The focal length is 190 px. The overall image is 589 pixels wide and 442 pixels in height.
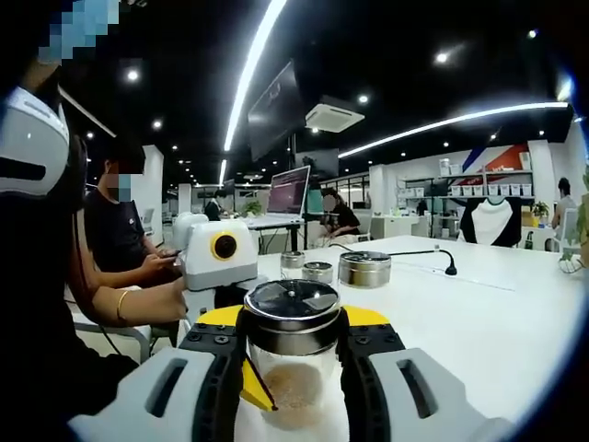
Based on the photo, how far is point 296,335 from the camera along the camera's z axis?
81 millimetres

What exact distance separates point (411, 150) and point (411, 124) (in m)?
1.377

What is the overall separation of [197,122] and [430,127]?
4706 millimetres

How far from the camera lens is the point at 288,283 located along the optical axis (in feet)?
0.409

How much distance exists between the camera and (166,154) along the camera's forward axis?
4.787 m

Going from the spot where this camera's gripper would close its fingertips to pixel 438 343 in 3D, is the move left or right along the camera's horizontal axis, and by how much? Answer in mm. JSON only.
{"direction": "right", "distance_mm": 175}

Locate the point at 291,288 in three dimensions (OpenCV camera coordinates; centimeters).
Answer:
(-0.1, 4.2, 11.6)

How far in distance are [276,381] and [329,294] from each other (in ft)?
0.203

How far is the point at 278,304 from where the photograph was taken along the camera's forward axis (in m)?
0.096

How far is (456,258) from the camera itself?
49.8 centimetres

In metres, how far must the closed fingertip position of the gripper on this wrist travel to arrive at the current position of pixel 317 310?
0.041

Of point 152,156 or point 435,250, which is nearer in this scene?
point 435,250

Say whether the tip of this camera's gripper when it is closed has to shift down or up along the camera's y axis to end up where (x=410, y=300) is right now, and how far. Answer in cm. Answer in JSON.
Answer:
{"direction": "down", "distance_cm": 9.2}

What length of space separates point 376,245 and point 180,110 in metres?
3.860

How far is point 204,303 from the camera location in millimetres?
149

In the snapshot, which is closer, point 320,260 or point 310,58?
point 320,260

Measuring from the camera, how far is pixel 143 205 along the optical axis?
348.3 centimetres

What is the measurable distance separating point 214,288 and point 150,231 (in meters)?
4.269

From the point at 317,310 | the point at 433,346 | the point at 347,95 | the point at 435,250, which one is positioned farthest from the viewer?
the point at 347,95

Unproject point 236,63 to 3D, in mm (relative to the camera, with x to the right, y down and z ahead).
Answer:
(-740, -2109, 1896)

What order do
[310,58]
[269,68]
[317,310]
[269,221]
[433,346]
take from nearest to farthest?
[317,310] < [433,346] < [269,221] < [310,58] < [269,68]

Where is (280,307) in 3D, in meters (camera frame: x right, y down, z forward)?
(-0.006, 0.044, 0.093)

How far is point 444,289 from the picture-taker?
300mm

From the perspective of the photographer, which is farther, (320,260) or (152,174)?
(152,174)

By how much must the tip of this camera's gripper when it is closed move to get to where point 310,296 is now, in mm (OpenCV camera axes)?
(-1, -13, -22)

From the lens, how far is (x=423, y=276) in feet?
1.299

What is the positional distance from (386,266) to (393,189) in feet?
18.955
